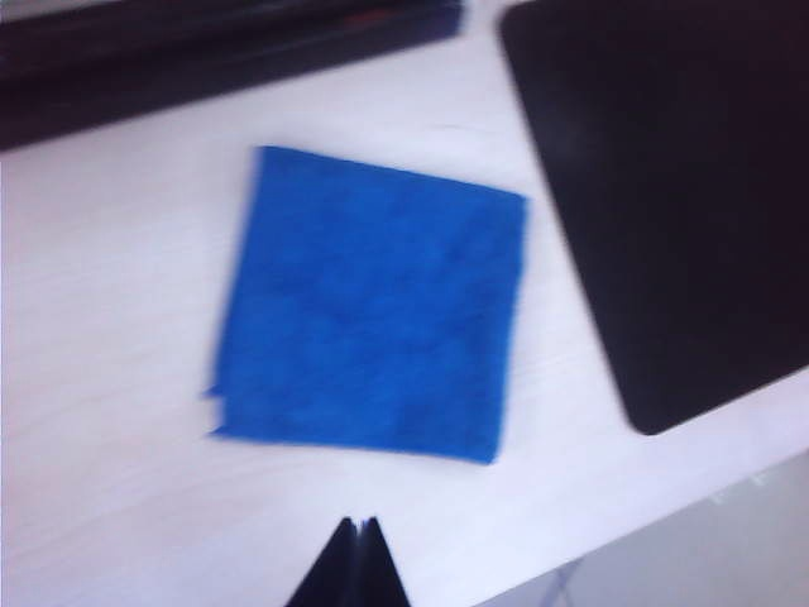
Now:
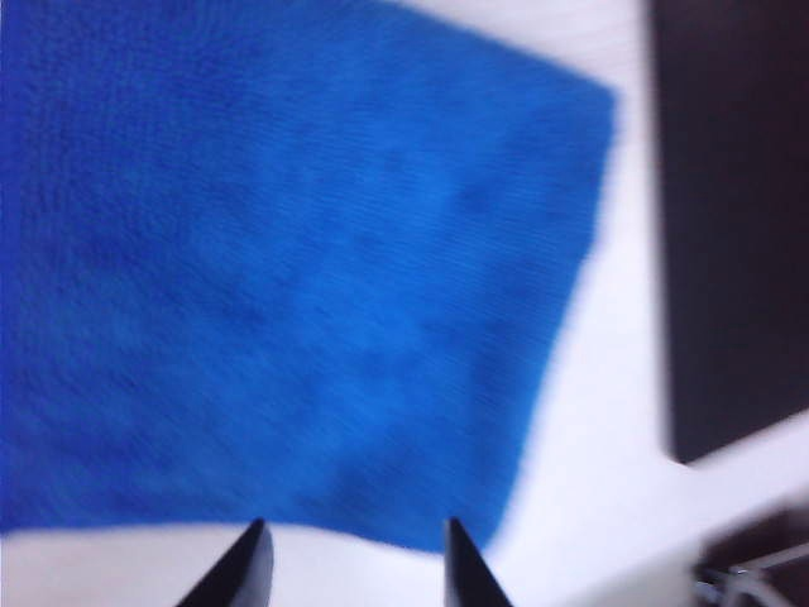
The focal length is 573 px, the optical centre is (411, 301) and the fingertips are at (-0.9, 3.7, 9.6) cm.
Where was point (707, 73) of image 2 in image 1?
[580, 183]
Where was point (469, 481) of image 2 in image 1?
[475, 414]
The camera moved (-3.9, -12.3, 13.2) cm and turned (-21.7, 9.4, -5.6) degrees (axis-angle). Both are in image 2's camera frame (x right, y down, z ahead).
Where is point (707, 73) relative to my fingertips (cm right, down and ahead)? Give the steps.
In image 1: (580, 183)
Lens distortion: small
Corrected for the turn = (580, 183) rotated by (21.7, -9.4, 5.6) degrees = (523, -49)
Parallax in x = 523 - 707 = -184 px
Pixels from centre = 523 - 411 = 112 px
Depth = (focal length × move right - pixels from centre × move ahead) / parallax = (573 × (-3.9) - 112 × 13.2) / (-184) = (-2234.7 - 1478.4) / (-184) = -3713.1 / (-184) = 20.2 cm
Right of the camera = (x - centre x) × depth / focal length = (707 - 411) × 20.2 / 573 = 10.4 cm
Down from the camera = (y - centre y) × depth / focal length = (73 - 301) × 20.2 / 573 = -8.0 cm
From the fingertips = (right, down, depth) - fingertips = (10.4, -8.0, 20.2) - (-0.9, 3.7, 9.6) = (11.3, -11.7, 10.6) cm
If I closed now, would that point be between the fingertips? no
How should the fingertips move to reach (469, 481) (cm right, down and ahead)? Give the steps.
In image 1: (475, 414)
Lens distortion: small
Corrected for the turn = (475, 414) rotated by (21.7, -9.4, 5.6) degrees = (379, 195)
Parallax in y = 195 - 481 = -286 px
Pixels from centre = 195 - 301 = -106 px
Depth = (focal length × move down - pixels from centre × move ahead) / parallax = (573 × (-12.3) - (-106) × 13.2) / (-286) = (-7047.9 - (-1399.2)) / (-286) = -5648.7 / (-286) = 19.8 cm
Right of the camera = (x - centre x) × depth / focal length = (469 - 411) × 19.8 / 573 = 2.0 cm
Down from the camera = (y - centre y) × depth / focal length = (481 - 301) × 19.8 / 573 = 6.2 cm
From the fingertips = (right, down, depth) - fingertips = (2.0, 6.2, 19.8) - (-0.9, 3.7, 9.6) = (2.9, 2.5, 10.2) cm
If I closed now, would that point be between the fingertips? no
